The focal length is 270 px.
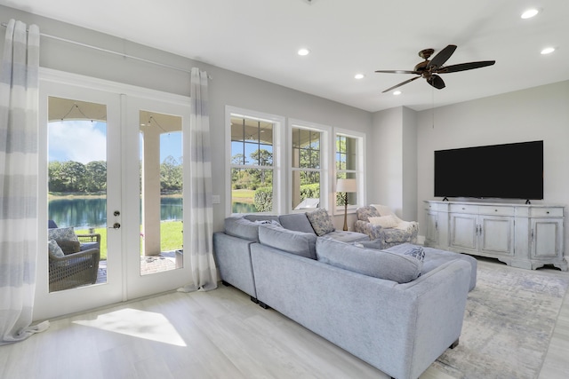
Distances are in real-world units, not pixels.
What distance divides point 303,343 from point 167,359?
105 cm

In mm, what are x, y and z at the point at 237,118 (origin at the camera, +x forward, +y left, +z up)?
(4094, 708, 1079)

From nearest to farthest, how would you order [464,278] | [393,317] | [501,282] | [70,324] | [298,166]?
[393,317], [464,278], [70,324], [501,282], [298,166]

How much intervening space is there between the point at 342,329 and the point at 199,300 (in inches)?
69.8

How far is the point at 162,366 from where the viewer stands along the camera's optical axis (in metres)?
1.94

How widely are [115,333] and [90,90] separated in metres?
2.40

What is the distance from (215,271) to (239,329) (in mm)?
1134

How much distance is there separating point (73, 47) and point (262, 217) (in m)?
2.86

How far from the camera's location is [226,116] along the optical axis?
3.80 m

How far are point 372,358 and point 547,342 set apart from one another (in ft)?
5.44

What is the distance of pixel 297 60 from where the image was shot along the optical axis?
355cm

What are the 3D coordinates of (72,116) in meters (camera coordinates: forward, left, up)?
(2.77, 2.18, 0.75)

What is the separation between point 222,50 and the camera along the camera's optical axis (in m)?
3.27

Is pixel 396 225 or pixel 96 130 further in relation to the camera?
pixel 396 225

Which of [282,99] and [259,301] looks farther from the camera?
[282,99]

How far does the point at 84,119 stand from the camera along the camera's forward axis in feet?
9.27

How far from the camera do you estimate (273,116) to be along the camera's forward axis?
14.3 ft

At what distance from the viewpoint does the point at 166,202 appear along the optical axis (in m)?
3.32

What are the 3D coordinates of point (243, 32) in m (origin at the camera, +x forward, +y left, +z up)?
(2.89, 0.44, 1.69)

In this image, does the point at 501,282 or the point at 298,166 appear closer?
the point at 501,282

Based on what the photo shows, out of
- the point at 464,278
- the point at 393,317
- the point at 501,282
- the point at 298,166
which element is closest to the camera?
the point at 393,317

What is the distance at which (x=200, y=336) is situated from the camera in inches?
91.2

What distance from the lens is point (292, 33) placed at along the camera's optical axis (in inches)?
114
